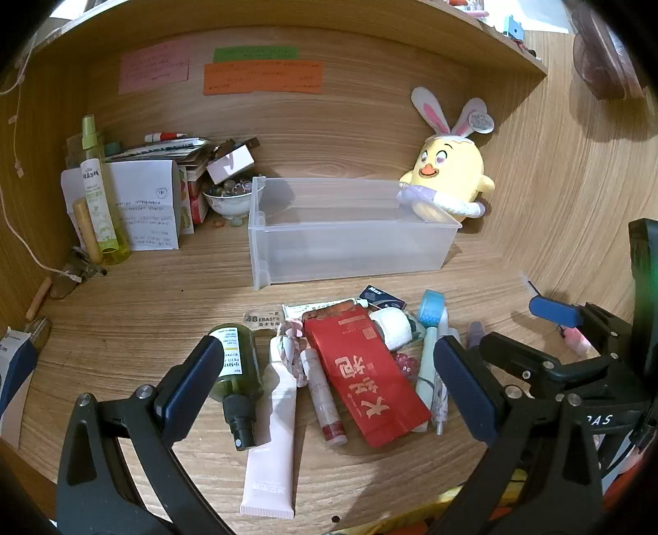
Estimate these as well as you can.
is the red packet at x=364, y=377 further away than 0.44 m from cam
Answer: nope
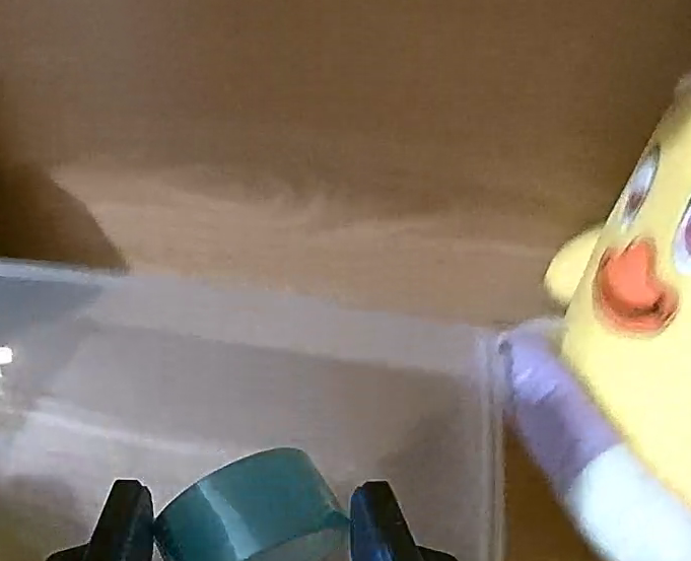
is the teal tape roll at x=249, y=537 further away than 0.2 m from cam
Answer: nope
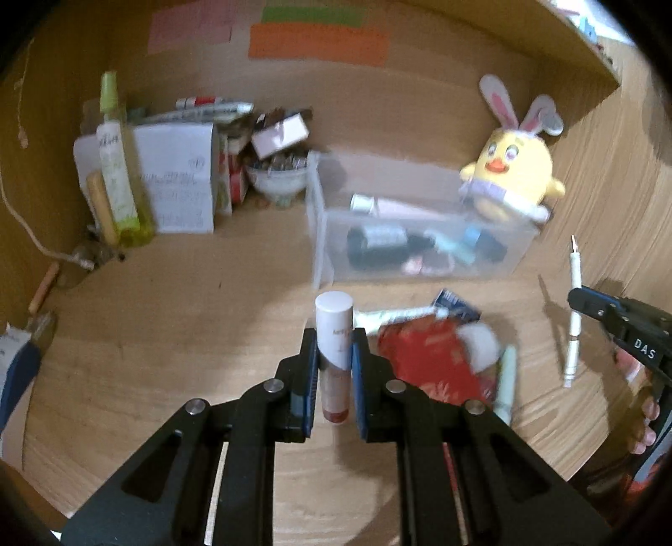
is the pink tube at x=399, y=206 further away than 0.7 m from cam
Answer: nope
